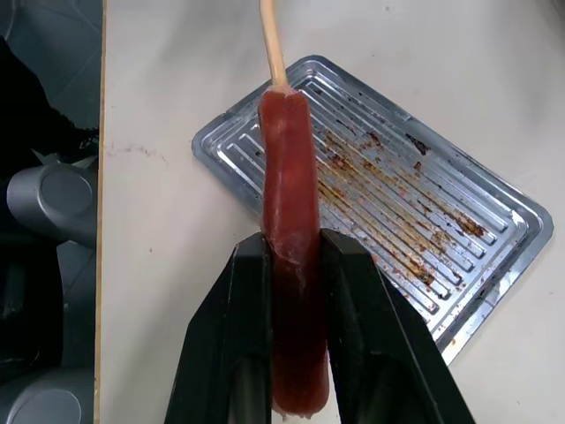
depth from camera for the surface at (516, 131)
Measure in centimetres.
26.6 cm
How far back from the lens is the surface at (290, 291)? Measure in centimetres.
8.6 cm
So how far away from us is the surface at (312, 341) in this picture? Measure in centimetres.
8.6 cm
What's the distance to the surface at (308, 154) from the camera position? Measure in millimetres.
97 mm
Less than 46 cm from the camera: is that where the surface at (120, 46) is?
Yes
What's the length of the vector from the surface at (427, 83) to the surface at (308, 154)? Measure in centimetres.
24.2 cm
